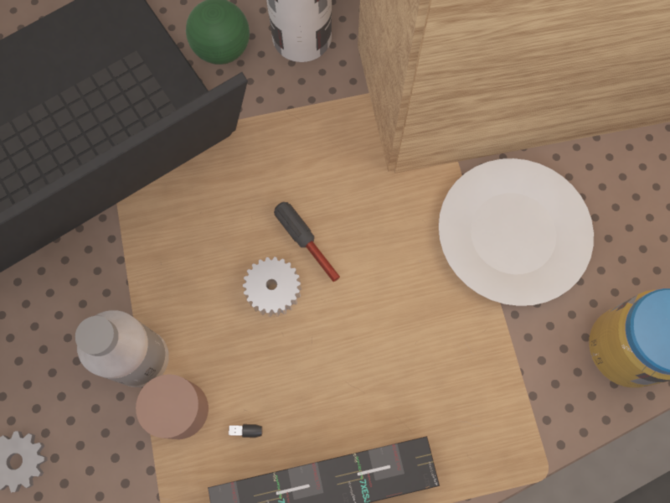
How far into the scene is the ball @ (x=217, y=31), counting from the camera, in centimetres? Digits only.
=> 70.4
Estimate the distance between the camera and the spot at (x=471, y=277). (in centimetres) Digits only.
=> 68.0
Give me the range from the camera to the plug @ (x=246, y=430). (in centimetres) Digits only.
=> 64.0
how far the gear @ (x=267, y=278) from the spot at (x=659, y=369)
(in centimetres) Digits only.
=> 35.3
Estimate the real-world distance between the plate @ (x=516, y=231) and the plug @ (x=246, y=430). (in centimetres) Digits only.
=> 32.8
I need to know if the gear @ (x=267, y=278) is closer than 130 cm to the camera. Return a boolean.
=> True
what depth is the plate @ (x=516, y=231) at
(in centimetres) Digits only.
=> 70.3
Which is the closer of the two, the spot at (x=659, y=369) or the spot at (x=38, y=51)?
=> spot at (x=659, y=369)
